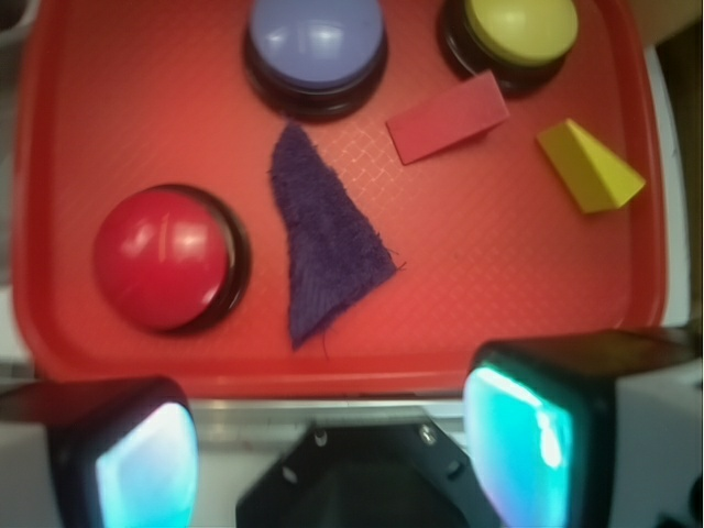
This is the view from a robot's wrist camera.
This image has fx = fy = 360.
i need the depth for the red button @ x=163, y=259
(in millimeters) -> 179 millimeters
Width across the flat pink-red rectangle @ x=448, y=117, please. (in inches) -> 1.2 inches
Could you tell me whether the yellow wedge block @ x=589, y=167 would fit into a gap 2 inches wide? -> yes
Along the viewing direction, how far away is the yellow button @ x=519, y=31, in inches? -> 7.6 inches
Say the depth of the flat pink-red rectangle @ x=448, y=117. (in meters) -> 0.211 meters
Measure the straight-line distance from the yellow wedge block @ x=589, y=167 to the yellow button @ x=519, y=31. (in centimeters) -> 8.8 centimeters
